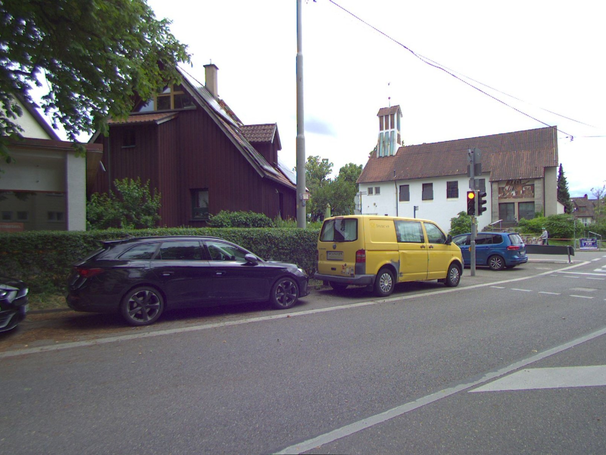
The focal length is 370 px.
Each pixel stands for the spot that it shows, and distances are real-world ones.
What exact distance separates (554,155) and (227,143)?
42425 millimetres

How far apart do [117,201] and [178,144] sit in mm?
3759

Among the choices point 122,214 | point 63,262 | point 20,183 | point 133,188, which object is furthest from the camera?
point 122,214

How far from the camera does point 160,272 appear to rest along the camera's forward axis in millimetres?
6159

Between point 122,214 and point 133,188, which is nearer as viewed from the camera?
point 133,188

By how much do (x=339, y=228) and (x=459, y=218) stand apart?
96.9 ft

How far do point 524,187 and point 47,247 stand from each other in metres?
47.4

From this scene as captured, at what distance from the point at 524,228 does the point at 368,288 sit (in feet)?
114

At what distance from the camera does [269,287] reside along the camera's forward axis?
24.1 feet

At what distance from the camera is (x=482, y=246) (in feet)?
53.1

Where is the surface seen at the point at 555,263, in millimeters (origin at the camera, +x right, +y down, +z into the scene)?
(11438, 1557, 16680)

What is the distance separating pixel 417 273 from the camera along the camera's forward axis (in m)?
9.95

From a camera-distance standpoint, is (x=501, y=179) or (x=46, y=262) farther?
(x=501, y=179)

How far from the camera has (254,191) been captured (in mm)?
15978

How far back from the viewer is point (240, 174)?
16.1 meters

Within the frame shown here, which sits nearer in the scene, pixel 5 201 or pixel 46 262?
pixel 46 262

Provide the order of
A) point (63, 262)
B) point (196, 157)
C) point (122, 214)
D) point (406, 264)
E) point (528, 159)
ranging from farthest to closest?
point (528, 159) > point (196, 157) > point (122, 214) > point (406, 264) > point (63, 262)

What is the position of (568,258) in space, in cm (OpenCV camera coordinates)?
(1320, 150, 1832)

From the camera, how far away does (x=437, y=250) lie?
10.5 meters

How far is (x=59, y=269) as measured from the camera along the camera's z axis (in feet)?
26.6

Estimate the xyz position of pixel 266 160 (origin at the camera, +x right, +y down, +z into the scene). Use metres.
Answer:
(-1.87, -3.26, 19.00)

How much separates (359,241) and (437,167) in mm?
45309

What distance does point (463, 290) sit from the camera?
956 centimetres
